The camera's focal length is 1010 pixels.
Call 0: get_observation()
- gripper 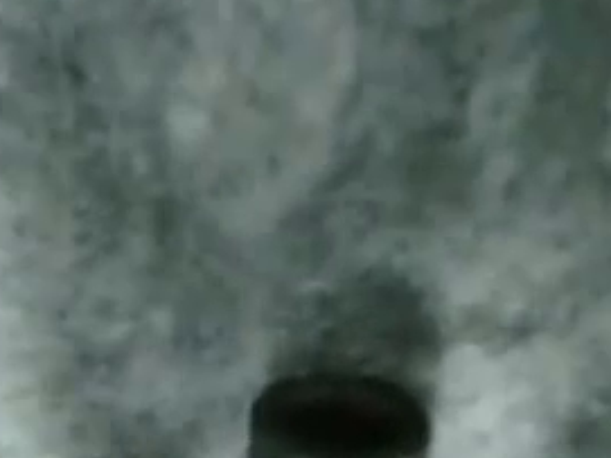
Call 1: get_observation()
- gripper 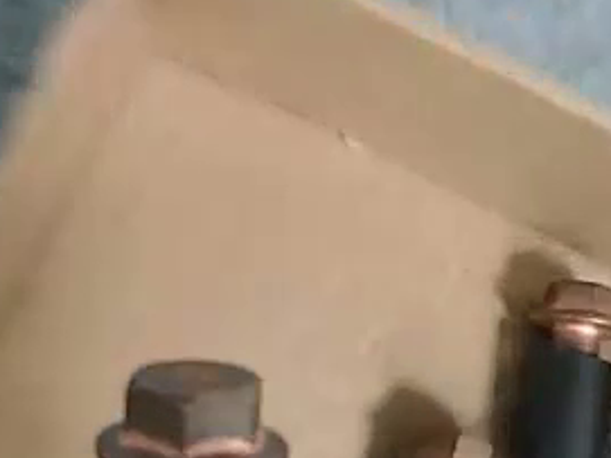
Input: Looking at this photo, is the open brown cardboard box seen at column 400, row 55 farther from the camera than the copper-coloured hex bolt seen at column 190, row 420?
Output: Yes
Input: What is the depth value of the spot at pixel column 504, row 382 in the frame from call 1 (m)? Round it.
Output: 0.23 m
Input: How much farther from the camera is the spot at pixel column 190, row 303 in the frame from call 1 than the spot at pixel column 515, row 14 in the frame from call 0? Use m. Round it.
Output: 0.13 m
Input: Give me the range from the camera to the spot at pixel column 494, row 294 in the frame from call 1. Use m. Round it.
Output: 0.24 m
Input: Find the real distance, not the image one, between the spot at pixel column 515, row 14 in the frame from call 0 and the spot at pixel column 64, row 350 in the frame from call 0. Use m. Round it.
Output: 0.06 m
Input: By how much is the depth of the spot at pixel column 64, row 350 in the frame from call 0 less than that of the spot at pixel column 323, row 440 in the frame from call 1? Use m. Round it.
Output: 0.11 m
